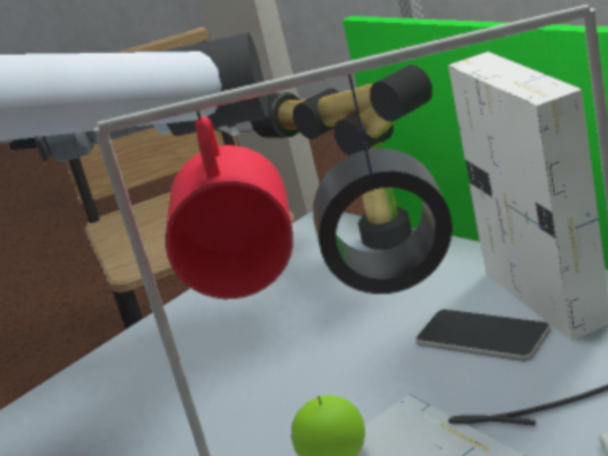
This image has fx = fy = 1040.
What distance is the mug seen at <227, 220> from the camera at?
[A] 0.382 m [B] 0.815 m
[B]
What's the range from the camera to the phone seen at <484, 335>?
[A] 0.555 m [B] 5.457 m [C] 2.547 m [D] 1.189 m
[D]
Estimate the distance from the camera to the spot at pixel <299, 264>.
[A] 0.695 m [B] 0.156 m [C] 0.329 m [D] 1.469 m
[D]
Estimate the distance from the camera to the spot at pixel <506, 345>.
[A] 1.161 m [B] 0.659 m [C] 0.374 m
[A]
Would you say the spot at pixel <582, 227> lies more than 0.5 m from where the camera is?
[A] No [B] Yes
[B]
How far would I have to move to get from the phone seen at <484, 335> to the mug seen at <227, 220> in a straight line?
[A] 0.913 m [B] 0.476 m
[B]
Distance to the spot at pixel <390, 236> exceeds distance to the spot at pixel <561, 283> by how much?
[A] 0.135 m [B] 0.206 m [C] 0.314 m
[C]
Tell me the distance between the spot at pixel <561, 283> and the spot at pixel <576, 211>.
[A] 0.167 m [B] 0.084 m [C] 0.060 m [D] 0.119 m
[B]
